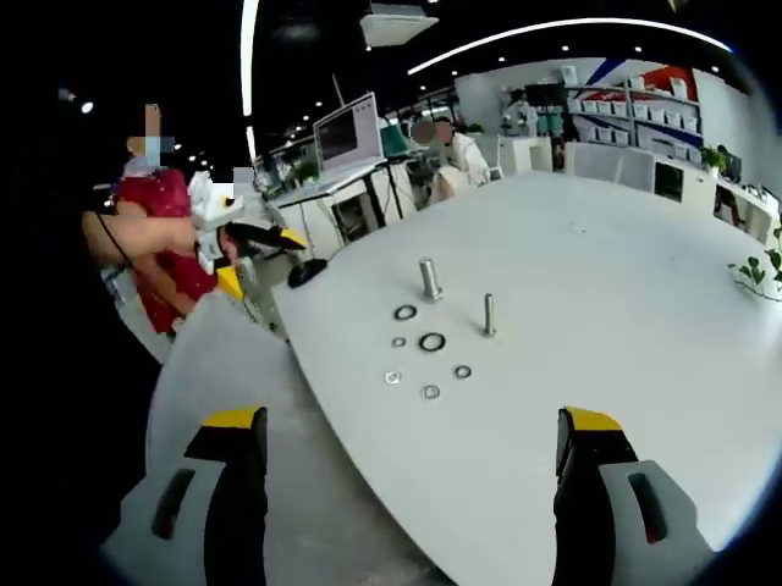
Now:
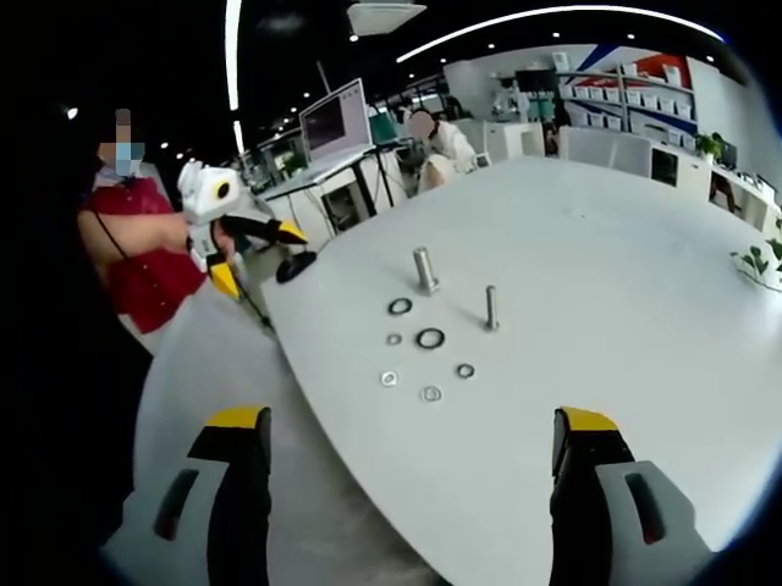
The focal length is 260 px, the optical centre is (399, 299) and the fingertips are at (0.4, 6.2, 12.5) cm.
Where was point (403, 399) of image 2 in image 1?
[405, 397]
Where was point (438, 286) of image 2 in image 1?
[441, 294]
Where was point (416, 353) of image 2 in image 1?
[419, 355]
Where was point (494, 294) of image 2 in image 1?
[491, 302]
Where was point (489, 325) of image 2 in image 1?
[487, 331]
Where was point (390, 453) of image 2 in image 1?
[394, 450]
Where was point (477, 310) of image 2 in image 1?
[477, 317]
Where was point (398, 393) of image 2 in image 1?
[401, 391]
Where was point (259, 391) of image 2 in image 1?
[269, 390]
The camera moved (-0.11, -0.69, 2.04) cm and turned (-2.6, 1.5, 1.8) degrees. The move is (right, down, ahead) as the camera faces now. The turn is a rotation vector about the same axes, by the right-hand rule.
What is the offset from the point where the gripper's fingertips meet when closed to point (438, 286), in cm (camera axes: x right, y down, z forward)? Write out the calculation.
In image 1: (441, 294)
Lens distortion: small
Corrected for the turn = (441, 294) rotated by (2.6, -1.5, -1.8) degrees = (434, 281)
Disparity in y = 281 - 286 = -5 px, too small to triangulate
Estimated depth ≈ 36.1 cm
Right of the camera = (x - centre x) × depth / focal length = (438 - 399) × 36.1 / 260 = 5.4 cm
Down from the camera = (y - centre y) × depth / focal length = (286 - 299) × 36.1 / 260 = -1.8 cm
From the fingertips = (right, down, depth) - fingertips = (5.4, -1.8, 36.1) - (0.4, 6.2, 12.5) = (5.0, -8.0, 23.6) cm
Between the fingers? no
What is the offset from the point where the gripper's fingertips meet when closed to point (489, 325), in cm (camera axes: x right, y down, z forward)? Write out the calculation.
In image 1: (487, 331)
Lens distortion: small
Corrected for the turn = (487, 331) rotated by (2.6, -1.5, -1.8) degrees = (480, 316)
Disparity in x = 480 - 489 = -9 px, too small to triangulate
Estimated depth ≈ 28.2 cm
Right of the camera ≈ 10.2 cm
Down from the camera ≈ 3.0 cm
From the fingertips = (right, down, depth) - fingertips = (10.2, 3.0, 28.2) - (0.4, 6.2, 12.5) = (9.8, -3.2, 15.7) cm
Between the fingers? no
